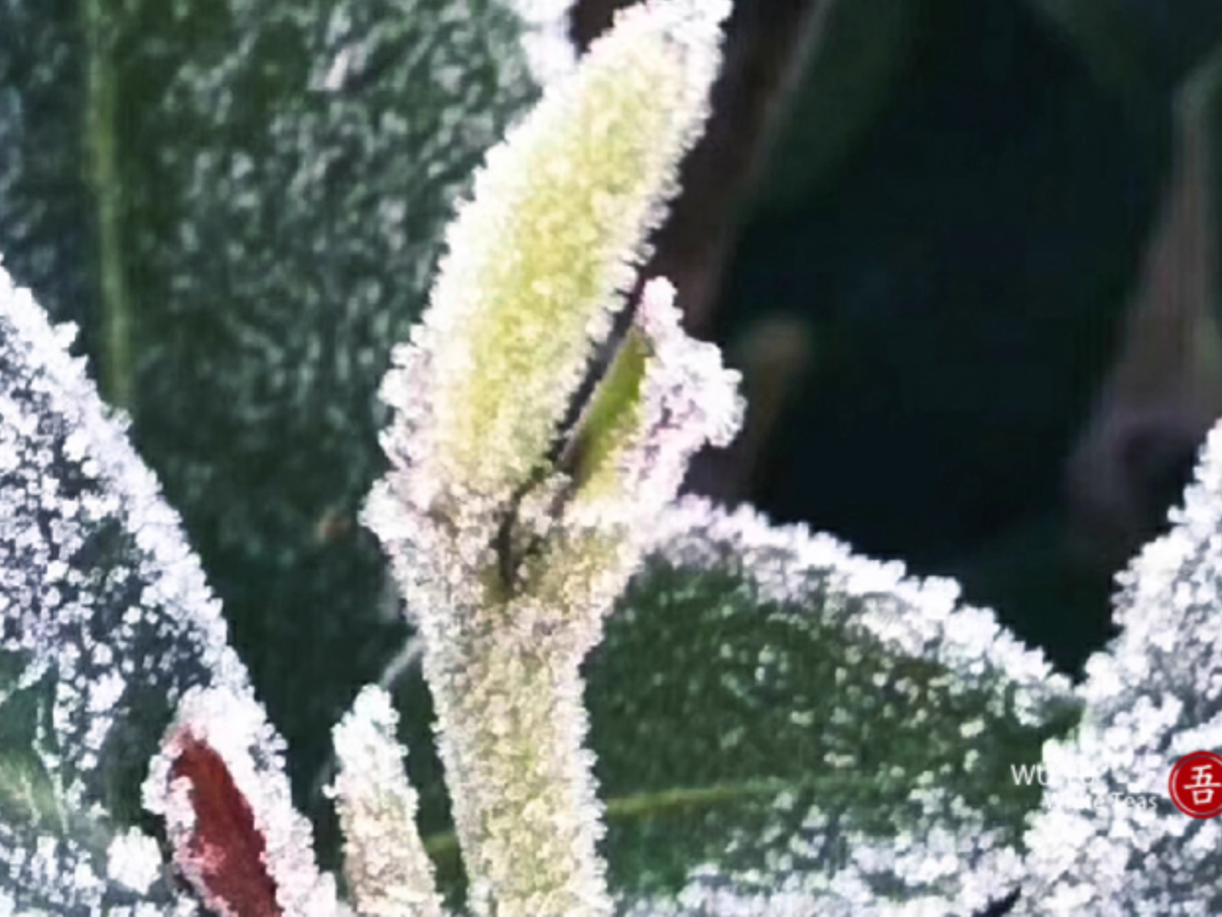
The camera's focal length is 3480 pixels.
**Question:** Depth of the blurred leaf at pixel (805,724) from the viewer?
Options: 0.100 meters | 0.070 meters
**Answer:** 0.100 meters

